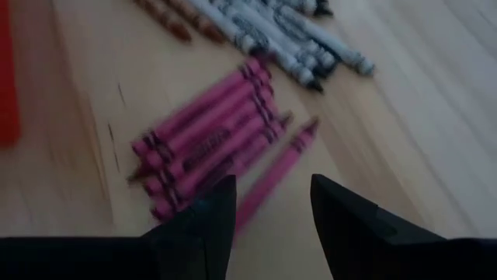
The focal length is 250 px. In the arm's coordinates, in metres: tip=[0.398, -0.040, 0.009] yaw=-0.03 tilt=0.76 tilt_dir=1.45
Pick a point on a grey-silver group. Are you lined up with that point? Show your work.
Grey-silver group: pixel (272, 27)
Spot straight below the gripper: (271, 191)
Gap right in the image ~ 0.002 m
Gap up in the image ~ 0.097 m
Image right, in the arm's axes = (cos(yaw), sin(yaw)) = (cos(-0.03), sin(-0.03)) = (1.000, -0.030)
Image up, in the arm's axes = (-sin(yaw), cos(yaw)) = (0.030, 1.000)
Move = gap right * image right + gap up * image up = 0.002 * (1.000, -0.030) + 0.097 * (0.030, 1.000) = (0.005, 0.097) m
New position = tip + move = (0.398, -0.040) + (0.005, 0.097) = (0.403, 0.057) m
Length of the move = sqrt(0.005**2 + 0.097**2) = 0.097 m
Lined up (within 0.02 m)? 0.097 >= 0.02, so no
